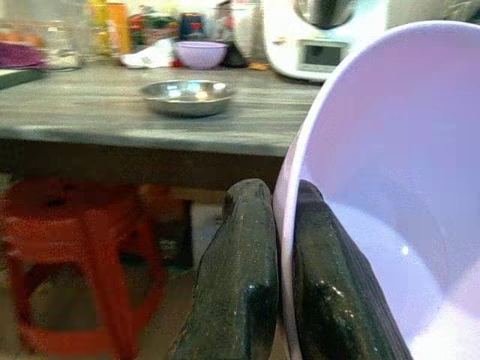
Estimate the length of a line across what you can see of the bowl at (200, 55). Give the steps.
Actual size ≈ 13.3 cm
Opposite edges: (178, 55), (224, 55)
Size in the image = 224 − 178 = 46 px
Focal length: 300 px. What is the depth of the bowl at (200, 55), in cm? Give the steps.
Depth = focal length × actual size / size in the image = 300 × 13.3 / 46 = 86.7 cm
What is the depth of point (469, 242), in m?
0.13
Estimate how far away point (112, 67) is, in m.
0.83
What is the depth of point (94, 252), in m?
0.69
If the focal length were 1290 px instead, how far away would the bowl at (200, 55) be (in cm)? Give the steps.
Depth = focal length × actual size / size in the image = 1290 × 13.3 / 46 = 373.0 cm
